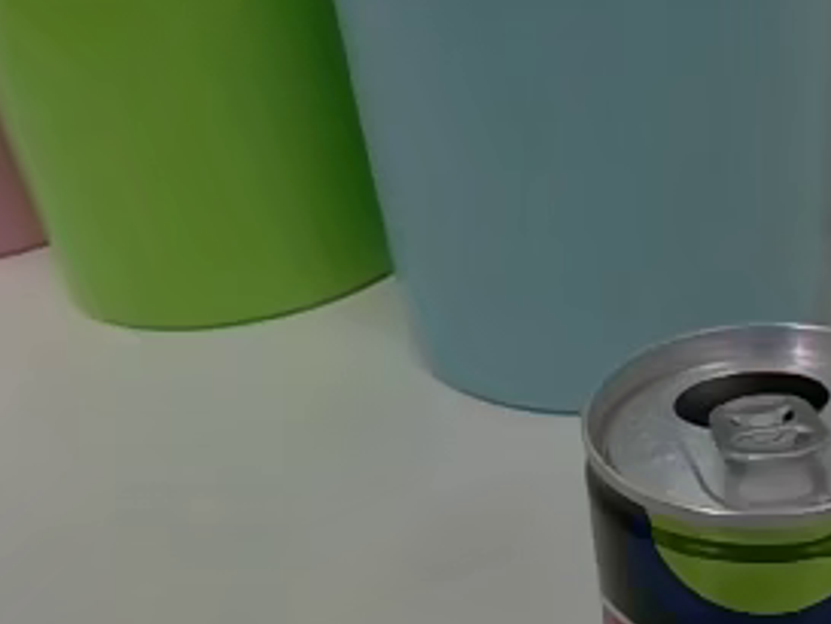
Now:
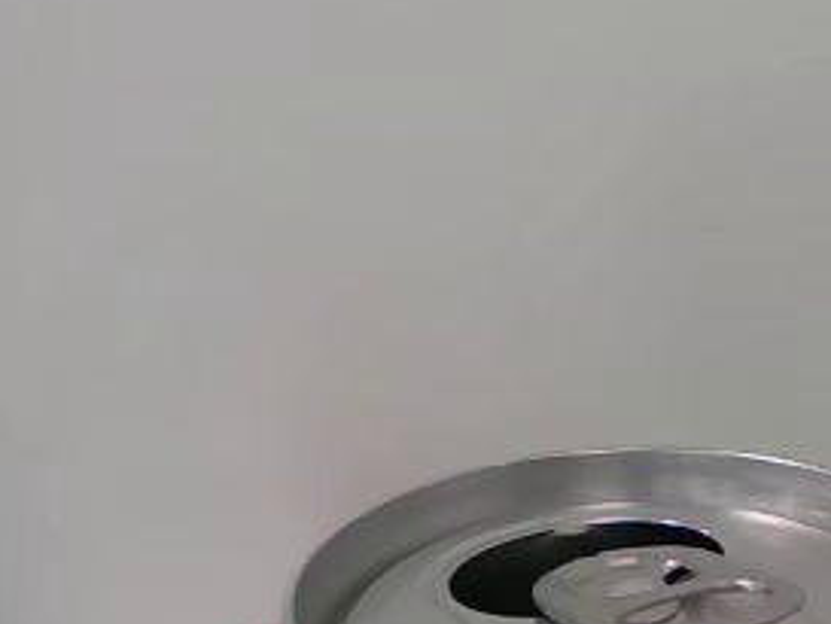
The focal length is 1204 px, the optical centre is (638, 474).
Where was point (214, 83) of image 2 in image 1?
out of view
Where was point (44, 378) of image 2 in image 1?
out of view
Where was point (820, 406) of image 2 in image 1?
out of view
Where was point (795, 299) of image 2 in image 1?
out of view
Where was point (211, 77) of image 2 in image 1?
out of view
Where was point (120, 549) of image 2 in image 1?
out of view
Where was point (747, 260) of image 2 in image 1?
out of view
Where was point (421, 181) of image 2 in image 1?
out of view
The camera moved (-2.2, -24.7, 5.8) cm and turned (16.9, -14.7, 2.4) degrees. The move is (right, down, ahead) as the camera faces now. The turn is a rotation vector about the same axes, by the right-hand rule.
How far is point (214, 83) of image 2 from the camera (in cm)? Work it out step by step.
Match in image 1: out of view, so can't triangulate
Depth ~ 53.4 cm
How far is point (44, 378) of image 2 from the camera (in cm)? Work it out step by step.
Match in image 1: out of view, so can't triangulate
Depth ~ 73.3 cm
